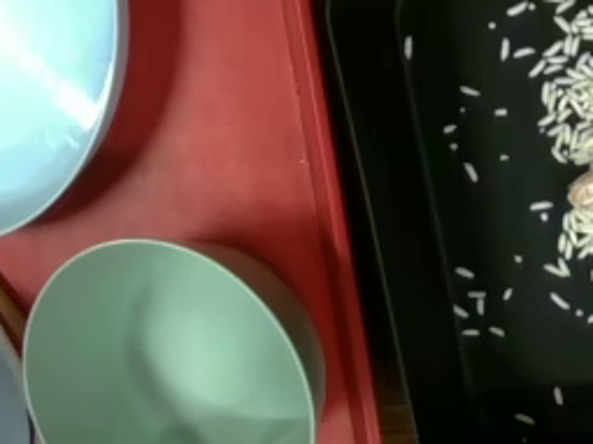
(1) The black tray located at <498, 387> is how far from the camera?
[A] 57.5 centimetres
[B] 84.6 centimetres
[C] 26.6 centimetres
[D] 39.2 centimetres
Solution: [C]
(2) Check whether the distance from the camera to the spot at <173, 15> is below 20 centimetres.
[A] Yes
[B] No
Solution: [B]
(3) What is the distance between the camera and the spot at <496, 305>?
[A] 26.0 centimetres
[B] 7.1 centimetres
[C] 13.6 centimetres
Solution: [A]
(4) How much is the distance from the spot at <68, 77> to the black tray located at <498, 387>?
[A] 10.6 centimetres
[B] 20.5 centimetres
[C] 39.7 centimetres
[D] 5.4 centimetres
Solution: [B]
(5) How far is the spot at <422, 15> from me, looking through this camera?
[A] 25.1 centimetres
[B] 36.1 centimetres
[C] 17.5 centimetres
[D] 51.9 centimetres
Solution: [A]
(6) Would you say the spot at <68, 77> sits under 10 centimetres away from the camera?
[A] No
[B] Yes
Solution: [A]
